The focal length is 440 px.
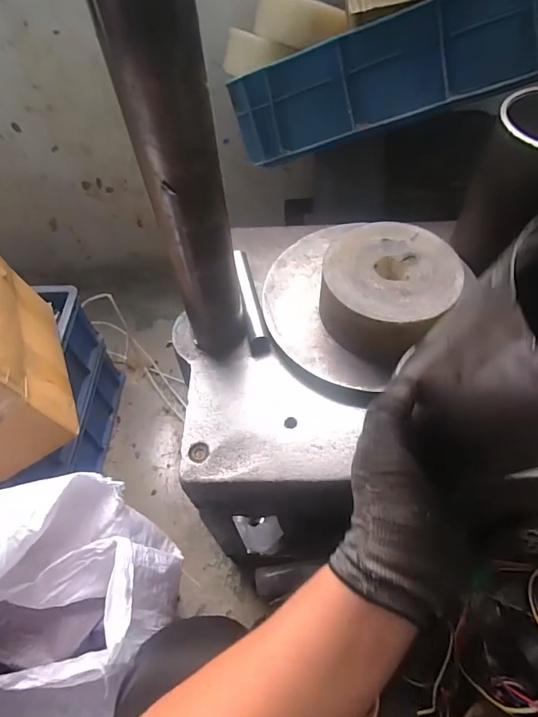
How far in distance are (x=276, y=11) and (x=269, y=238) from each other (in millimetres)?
351

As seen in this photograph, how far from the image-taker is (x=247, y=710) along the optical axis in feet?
0.817

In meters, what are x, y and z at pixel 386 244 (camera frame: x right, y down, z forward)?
(0.132, -0.128, 0.492)

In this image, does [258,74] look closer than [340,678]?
No

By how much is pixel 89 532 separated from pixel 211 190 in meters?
0.428

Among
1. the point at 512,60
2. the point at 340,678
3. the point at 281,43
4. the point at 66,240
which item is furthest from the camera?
the point at 66,240

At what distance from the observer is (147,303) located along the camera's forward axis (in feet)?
3.870

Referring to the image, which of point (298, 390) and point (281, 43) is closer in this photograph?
point (298, 390)

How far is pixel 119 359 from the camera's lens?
3.429ft

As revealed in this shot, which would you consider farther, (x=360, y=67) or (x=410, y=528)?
(x=360, y=67)

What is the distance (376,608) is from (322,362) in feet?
0.905

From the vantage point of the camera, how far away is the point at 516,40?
20.67 inches

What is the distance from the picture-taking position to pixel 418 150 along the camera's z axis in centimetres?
70.5

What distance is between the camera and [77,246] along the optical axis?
1198mm

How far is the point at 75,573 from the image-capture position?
495 millimetres

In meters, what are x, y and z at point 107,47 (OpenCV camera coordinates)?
(-0.102, -0.196, 0.276)

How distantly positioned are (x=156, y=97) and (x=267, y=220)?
79.9 centimetres

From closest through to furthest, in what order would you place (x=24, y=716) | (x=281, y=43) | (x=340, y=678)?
(x=340, y=678)
(x=24, y=716)
(x=281, y=43)

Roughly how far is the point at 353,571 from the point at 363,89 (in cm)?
60.8

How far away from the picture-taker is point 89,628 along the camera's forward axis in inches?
20.36

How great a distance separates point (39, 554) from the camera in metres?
0.501

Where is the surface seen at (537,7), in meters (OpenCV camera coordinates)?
(0.309, -0.404, 0.505)

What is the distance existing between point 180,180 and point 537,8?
49.0cm
